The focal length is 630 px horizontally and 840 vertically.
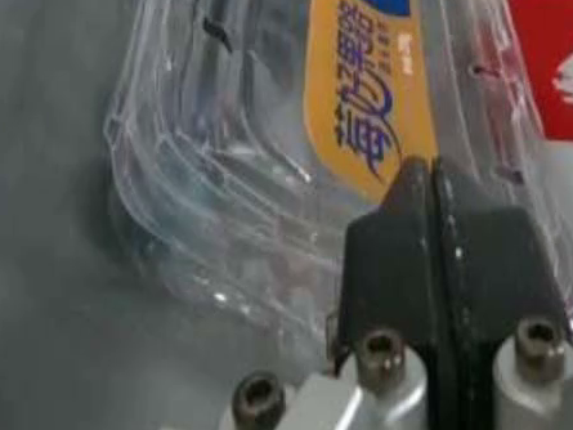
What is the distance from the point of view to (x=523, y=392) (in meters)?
0.086

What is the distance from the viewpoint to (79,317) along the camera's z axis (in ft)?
0.424

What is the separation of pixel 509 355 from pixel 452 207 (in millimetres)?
34

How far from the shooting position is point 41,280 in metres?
0.127

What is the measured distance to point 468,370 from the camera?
0.095 meters

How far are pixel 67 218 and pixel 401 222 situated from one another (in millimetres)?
69

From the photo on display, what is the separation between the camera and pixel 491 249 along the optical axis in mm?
109

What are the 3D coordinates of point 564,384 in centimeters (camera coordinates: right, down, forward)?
(3.9, 1.8, 8.5)

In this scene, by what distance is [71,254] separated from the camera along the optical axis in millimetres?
134

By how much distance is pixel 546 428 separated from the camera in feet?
0.280

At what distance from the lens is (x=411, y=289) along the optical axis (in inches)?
4.14

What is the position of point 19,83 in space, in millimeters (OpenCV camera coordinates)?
(-56, -21, 141)

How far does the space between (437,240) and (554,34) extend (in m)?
0.286

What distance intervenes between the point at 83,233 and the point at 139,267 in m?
0.014

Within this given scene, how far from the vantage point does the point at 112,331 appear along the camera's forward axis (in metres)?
0.133

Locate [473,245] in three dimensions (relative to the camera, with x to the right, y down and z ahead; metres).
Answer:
(0.034, 0.004, 0.111)
